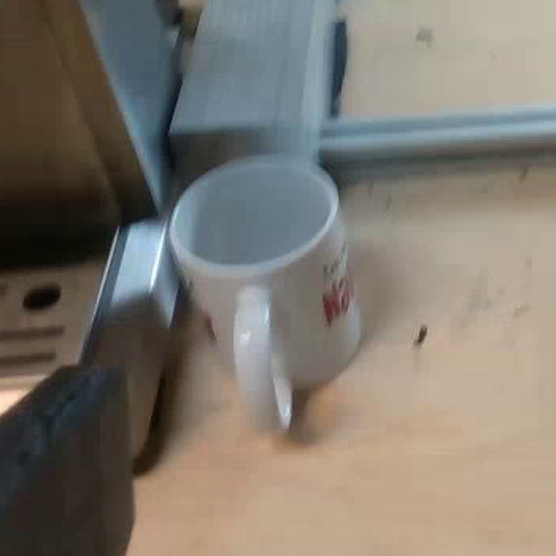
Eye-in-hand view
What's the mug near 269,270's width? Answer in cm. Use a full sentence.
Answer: Edge to edge, the mug near 269,270 spans 7.3 centimeters.
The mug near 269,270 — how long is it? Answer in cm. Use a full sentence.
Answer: The object referred to as the mug near 269,270 is roughly 12.1 centimeters long.
